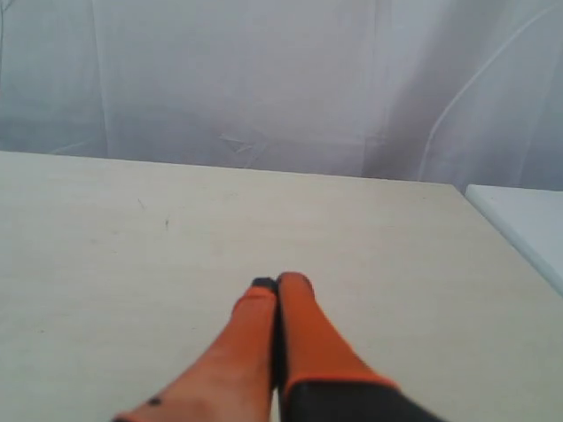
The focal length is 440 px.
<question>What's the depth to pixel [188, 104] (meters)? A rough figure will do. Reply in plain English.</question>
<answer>From the viewpoint of this photo, pixel [188, 104] is 0.77 meters away.</answer>
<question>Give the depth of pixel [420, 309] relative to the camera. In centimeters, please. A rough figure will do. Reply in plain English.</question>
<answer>Pixel [420, 309] sits 44 centimeters from the camera.</answer>
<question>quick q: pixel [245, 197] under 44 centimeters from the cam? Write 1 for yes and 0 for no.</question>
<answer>0</answer>
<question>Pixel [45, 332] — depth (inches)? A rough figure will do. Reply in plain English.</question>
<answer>The camera sees pixel [45, 332] at a depth of 15 inches.</answer>
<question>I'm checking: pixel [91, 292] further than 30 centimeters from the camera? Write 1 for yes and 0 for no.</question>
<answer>1</answer>
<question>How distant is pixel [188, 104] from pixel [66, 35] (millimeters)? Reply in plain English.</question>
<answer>A string stretched from pixel [66, 35] to pixel [188, 104] would measure 220 millimeters.</answer>
